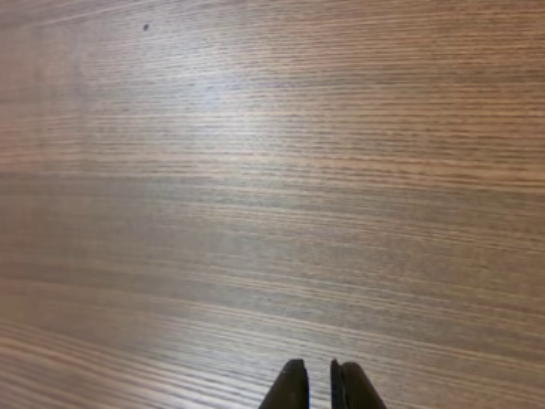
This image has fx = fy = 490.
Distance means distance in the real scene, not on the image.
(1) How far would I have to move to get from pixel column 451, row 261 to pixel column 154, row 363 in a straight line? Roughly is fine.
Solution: 210 mm
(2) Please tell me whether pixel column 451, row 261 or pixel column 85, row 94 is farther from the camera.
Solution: pixel column 85, row 94
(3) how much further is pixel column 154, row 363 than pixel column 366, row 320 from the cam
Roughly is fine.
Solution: 75 mm
